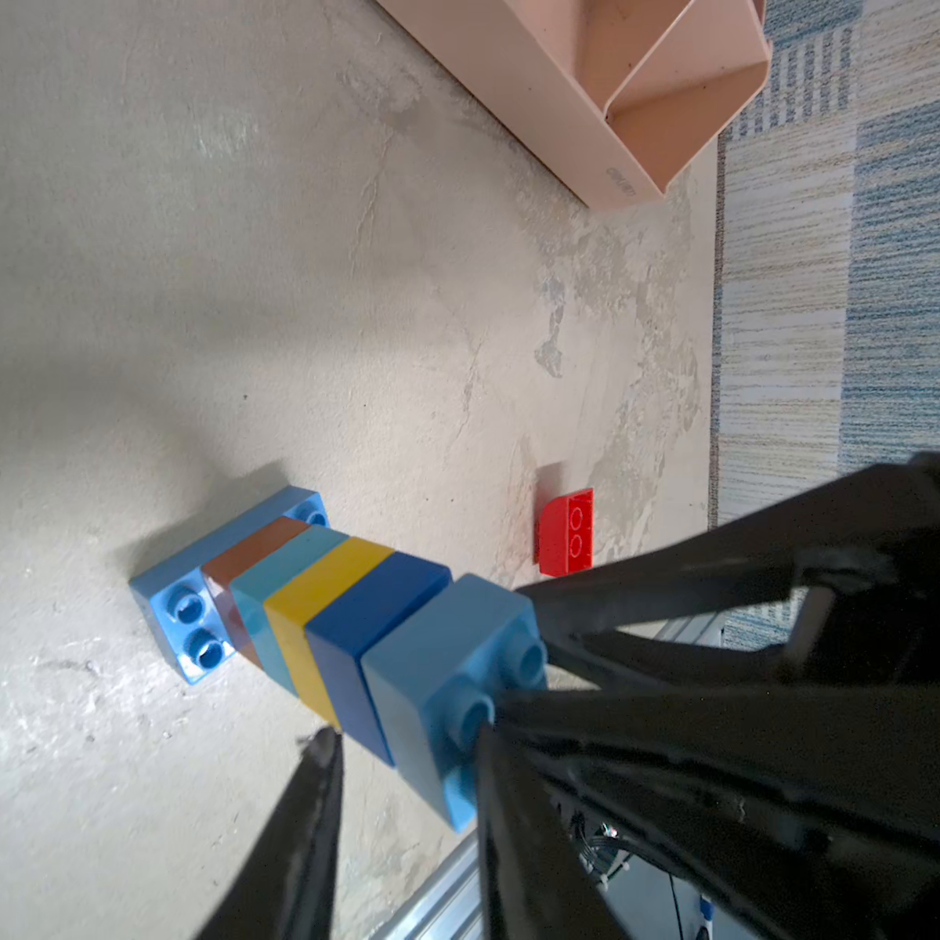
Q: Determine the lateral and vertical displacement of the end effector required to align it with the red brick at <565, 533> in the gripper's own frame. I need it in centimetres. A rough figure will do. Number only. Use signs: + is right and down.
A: 9, 9
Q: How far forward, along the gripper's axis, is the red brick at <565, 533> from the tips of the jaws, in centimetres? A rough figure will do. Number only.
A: 19
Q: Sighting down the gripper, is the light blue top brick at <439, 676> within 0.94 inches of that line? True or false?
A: true
